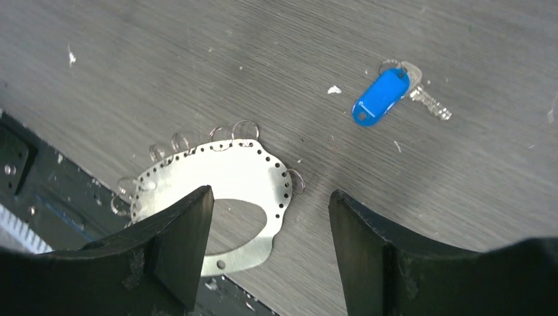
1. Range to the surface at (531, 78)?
Roughly 18.8 cm from the viewpoint.
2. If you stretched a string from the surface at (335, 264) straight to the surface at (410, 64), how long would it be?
About 16.6 cm apart.
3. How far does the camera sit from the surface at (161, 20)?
Roughly 26.7 cm.
